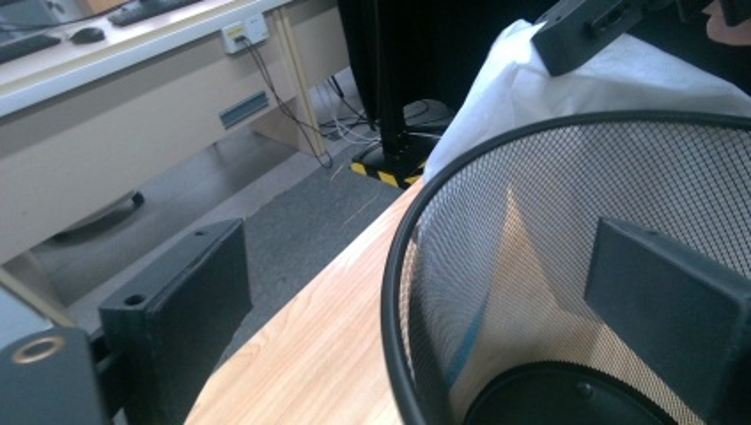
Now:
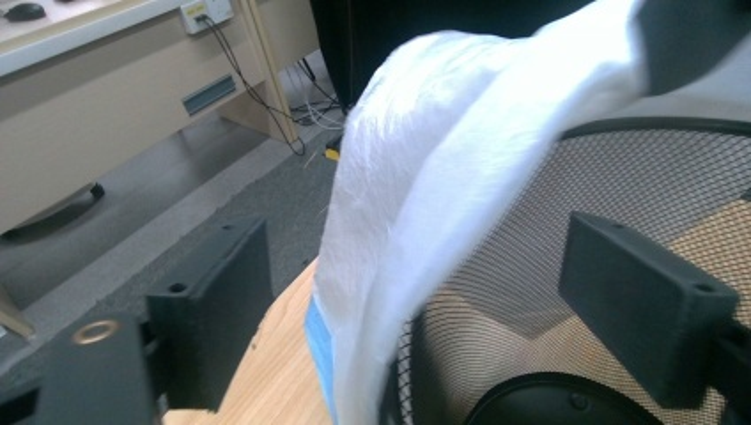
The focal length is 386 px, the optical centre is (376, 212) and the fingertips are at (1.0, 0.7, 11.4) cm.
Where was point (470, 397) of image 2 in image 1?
[476, 384]
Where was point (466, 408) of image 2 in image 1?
[472, 393]
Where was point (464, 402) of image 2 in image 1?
[470, 389]
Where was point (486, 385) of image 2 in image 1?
[493, 372]
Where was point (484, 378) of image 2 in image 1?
[492, 365]
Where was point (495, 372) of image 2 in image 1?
[503, 360]
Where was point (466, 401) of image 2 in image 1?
[472, 387]
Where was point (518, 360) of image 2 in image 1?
[528, 348]
